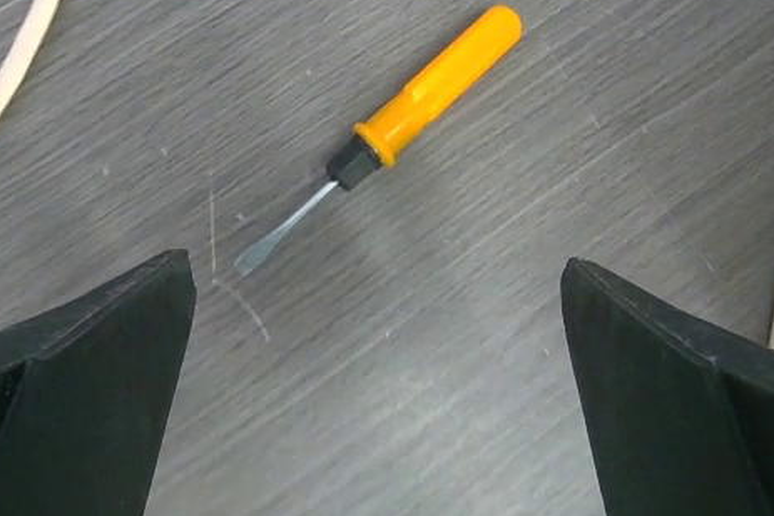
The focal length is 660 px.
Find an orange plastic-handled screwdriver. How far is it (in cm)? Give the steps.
Location: (376, 142)
Endpoints: (246, 273), (511, 8)
Size in pixels = √((511 - 246)² + (273 - 8)²) = 375 px
True size ≈ 13.2 cm
Depth = focal length · true size / size in pixels = 660 · 13.2 / 375 = 23.2 cm
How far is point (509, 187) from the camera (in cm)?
24.4
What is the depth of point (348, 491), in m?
0.232
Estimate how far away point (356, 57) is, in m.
0.239
